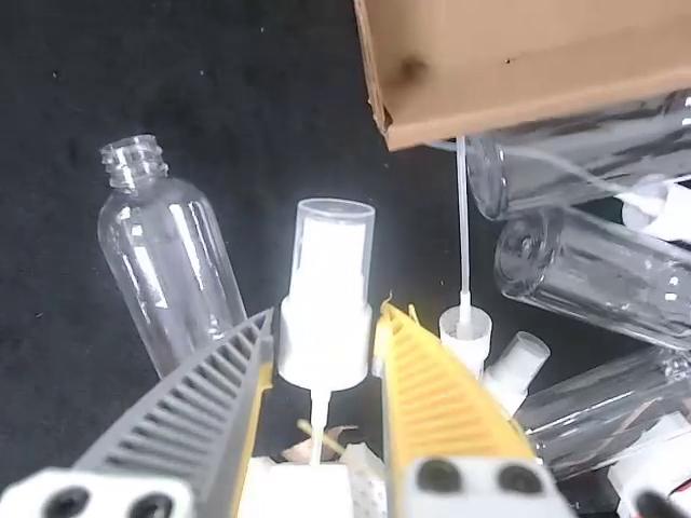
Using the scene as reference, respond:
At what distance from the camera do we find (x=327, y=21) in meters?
0.178

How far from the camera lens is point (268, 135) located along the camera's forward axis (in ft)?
0.642

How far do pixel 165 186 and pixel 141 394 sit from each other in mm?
133

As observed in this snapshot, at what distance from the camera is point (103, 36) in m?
0.179

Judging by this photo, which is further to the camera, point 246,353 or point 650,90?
point 650,90

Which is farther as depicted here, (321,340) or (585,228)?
(585,228)

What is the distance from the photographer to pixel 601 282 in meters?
0.228

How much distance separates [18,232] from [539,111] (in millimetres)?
212

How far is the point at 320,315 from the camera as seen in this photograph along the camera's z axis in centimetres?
11.8

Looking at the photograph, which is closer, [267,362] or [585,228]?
[267,362]

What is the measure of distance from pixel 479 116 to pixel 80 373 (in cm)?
22.3

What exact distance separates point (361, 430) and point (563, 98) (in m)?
0.194

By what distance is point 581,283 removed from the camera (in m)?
0.226

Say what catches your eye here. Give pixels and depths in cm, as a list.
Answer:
- open bottle (172, 270): 17.4 cm

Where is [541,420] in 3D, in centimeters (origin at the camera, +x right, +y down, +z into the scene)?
(11.3, 9.1, 26.7)

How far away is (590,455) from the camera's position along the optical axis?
276 mm

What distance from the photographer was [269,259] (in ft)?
0.725

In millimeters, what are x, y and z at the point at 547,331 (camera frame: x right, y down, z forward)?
(105, 38, 240)
